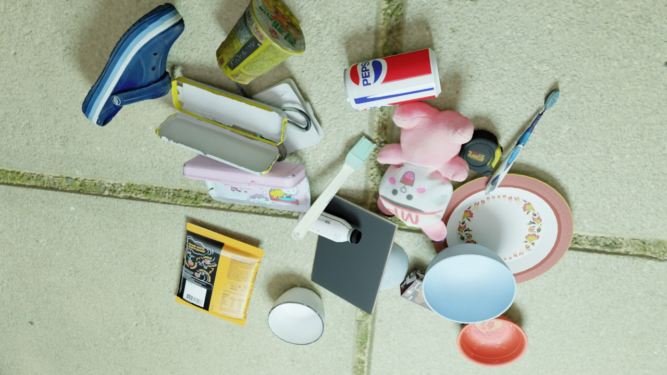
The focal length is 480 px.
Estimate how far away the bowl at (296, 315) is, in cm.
96.5
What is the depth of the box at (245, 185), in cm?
81.4
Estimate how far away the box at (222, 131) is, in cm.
75.4
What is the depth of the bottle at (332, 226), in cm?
83.9
